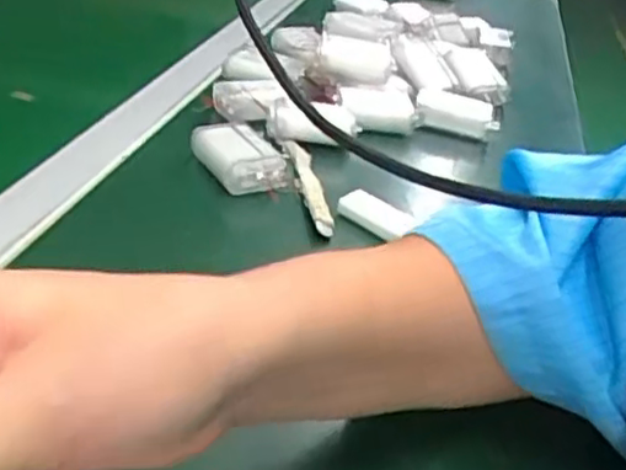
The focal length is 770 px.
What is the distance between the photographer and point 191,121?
0.53m

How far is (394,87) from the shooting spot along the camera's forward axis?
621mm

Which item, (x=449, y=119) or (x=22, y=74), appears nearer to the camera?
(x=449, y=119)

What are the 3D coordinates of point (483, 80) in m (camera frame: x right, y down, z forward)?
(0.148, -0.134, 0.673)

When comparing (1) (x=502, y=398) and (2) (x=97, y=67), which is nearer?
(1) (x=502, y=398)

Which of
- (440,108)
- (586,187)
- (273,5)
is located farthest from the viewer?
(273,5)

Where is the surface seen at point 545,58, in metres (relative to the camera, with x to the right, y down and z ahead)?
(0.294, -0.223, 0.988)

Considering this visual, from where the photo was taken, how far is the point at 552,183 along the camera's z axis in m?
0.30

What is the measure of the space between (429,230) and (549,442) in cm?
9.7

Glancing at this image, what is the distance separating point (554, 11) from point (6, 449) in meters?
0.98

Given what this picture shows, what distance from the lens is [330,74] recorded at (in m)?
0.62

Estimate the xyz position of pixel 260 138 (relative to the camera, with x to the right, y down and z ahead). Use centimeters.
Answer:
(-3.3, -6.1, 48.5)

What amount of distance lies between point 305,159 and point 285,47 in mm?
175

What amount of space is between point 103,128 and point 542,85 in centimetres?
65.3

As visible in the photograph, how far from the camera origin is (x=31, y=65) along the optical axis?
0.89 metres

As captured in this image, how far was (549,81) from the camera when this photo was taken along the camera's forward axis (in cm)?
99.0

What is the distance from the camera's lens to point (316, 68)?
24.15 inches

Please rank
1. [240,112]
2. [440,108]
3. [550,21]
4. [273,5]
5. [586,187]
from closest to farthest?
[586,187], [240,112], [440,108], [273,5], [550,21]

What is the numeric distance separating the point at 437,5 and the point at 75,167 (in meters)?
0.64

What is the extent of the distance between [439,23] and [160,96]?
32.6cm

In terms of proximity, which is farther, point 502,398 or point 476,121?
point 476,121

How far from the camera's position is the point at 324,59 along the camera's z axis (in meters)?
0.61

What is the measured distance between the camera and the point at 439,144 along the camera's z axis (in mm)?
597
